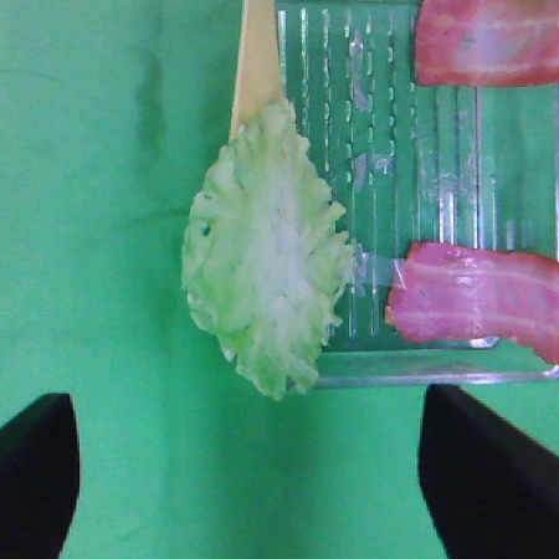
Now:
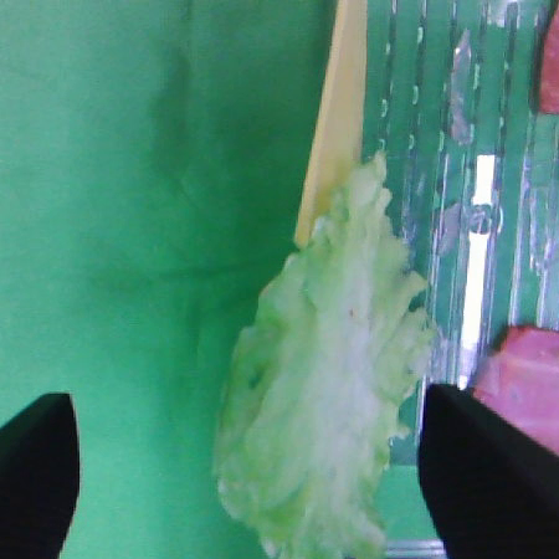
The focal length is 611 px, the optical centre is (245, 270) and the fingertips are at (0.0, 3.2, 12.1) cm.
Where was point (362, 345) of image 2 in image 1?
[292, 240]
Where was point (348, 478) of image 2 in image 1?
[288, 332]
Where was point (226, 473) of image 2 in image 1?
[191, 290]
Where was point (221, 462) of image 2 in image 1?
[187, 282]
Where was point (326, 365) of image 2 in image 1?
[260, 238]
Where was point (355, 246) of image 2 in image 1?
[276, 161]
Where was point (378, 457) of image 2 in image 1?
[314, 331]
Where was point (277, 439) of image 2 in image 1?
[228, 280]
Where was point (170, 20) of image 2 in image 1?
[145, 33]
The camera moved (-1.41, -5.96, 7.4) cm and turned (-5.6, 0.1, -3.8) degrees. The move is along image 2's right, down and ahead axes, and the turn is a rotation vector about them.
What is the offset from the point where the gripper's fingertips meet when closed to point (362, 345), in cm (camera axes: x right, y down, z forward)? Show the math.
Same point in image 1: (292, 240)
Lens distortion: small
With the camera's turn undone = (292, 240) rotated by (5.6, -0.1, 3.8) degrees = (295, 183)
Disparity in y = 183 - 345 = -162 px
Pixels from centre = 183 - 270 = -87 px
Depth = (focal length × move down - pixels from centre × move ahead) / disparity = (611 × (-5.96) - (-87) × 7.4) / (-162) = (-3641.56 - (-643.8)) / (-162) = -2997.76 / (-162) = 18.5 cm
Right of the camera = (x - centre x) × depth / focal length = (362 - 245) × 18.5 / 611 = 3.5 cm
Down from the camera = (y - centre y) × depth / focal length = (345 - 270) × 18.5 / 611 = 2.3 cm
Offset = (right, down, depth) - fingertips = (3.5, 2.3, 18.5) - (0.0, 3.2, 12.1) = (3.5, -0.9, 6.4) cm
Between the fingers? no
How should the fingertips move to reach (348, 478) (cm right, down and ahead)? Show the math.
Same point in image 1: (288, 332)
Lens distortion: small
With the camera's turn undone = (288, 332) rotated by (5.6, -0.1, 3.8) degrees = (284, 275)
Disparity in y = 275 - 478 = -203 px
Pixels from centre = 275 - 270 = 5 px
Depth = (focal length × move down - pixels from centre × move ahead) / disparity = (611 × (-5.96) - 5 × 7.4) / (-203) = (-3641.56 - 37) / (-203) = -3678.56 / (-203) = 18.1 cm
Right of the camera = (x - centre x) × depth / focal length = (348 - 245) × 18.1 / 611 = 3.1 cm
Down from the camera = (y - centre y) × depth / focal length = (478 - 270) × 18.1 / 611 = 6.2 cm
Offset = (right, down, depth) - fingertips = (3.1, 6.2, 18.1) - (0.0, 3.2, 12.1) = (3.1, 3.0, 6.0) cm
Between the fingers? no
